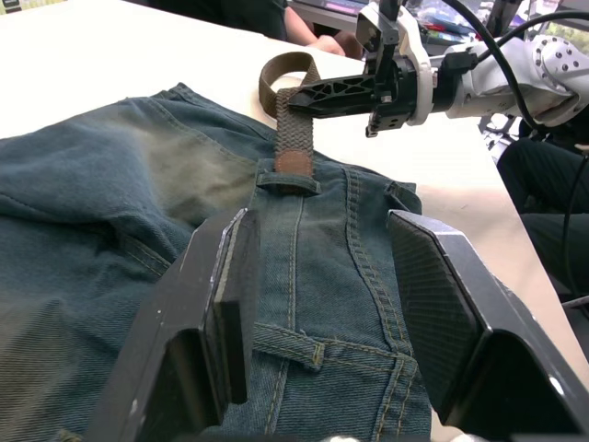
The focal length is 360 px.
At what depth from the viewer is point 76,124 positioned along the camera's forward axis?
1.047 feet

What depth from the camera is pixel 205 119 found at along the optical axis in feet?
1.268

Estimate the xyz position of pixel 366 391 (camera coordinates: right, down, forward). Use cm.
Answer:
(3.9, 8.9, 18.5)

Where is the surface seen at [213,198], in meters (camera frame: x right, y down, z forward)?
(-0.064, -0.017, 0.294)

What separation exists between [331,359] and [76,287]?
0.488ft

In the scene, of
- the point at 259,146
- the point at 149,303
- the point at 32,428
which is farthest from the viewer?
the point at 259,146

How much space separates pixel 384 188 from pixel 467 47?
13.5 centimetres

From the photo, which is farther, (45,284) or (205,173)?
(205,173)

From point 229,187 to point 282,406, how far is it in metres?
0.186

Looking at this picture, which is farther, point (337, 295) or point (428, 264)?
point (337, 295)

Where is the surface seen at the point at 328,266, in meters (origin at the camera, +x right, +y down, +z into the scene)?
(0.024, 0.032, 0.244)

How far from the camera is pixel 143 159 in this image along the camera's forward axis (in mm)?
305

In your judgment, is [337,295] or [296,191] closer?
[337,295]

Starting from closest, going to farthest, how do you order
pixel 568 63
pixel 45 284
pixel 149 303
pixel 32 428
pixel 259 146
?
pixel 149 303, pixel 32 428, pixel 45 284, pixel 568 63, pixel 259 146

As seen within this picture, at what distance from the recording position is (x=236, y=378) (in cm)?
6.8

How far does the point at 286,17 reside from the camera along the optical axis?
0.906m

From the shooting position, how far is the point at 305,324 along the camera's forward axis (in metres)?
0.205

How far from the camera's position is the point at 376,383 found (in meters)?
0.188

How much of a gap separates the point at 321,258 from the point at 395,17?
0.194m

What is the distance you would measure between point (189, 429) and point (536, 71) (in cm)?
34.3

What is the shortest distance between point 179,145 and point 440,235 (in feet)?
1.020

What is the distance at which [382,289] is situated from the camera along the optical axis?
0.234 metres

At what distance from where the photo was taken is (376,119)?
312mm
